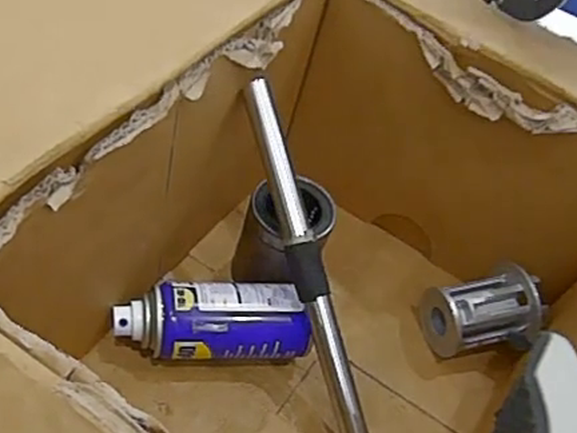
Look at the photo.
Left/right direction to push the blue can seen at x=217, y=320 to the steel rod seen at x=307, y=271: right.
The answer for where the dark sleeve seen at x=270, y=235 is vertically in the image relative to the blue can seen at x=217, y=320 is up.
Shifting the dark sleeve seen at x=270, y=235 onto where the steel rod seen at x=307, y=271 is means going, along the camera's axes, 2.0cm to the right, 2.1cm down and 1.0cm back.
